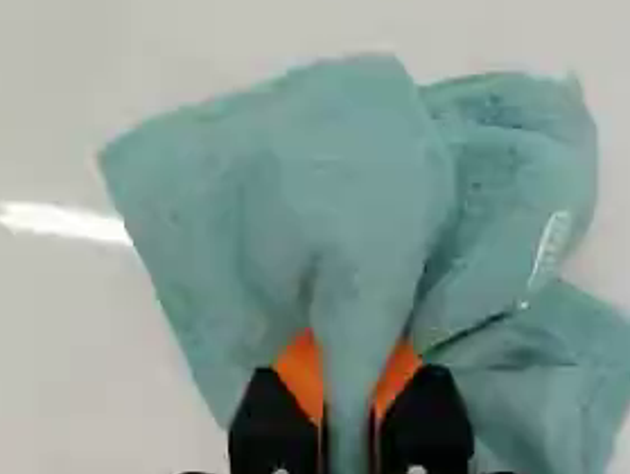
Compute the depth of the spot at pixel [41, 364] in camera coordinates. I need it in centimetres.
Somewhere near 21.4 centimetres.
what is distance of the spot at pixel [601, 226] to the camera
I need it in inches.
Approximately 8.2 inches.
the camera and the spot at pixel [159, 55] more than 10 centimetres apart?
Yes.
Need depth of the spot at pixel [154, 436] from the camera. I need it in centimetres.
Roughly 20.6 centimetres from the viewpoint.
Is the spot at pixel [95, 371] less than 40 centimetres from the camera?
Yes.
